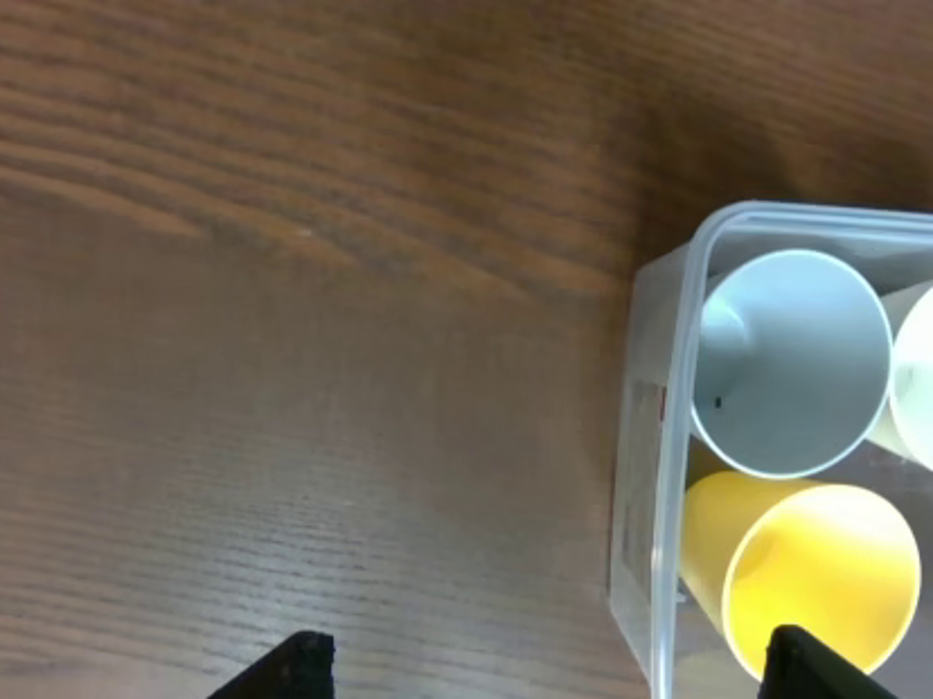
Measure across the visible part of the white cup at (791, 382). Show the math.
Actual size ≈ 7.9 cm
Opposite edges: (781, 476), (806, 250)
Size in the image = √((806 − 781)² + (476 − 250)²) = 227 px
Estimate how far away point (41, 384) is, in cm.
28.6
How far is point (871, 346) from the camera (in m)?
0.252
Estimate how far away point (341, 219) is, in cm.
30.0
